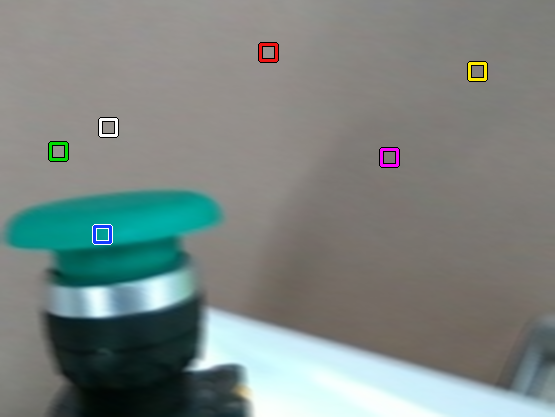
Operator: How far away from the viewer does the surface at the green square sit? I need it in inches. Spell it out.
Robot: Twelve inches.
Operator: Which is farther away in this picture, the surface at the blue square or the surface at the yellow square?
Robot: The surface at the yellow square.
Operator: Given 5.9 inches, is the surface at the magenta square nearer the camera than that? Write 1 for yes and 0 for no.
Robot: 0
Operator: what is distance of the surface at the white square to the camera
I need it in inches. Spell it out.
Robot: Twelve inches.
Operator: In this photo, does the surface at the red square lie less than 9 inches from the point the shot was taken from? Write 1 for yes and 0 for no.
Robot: 0
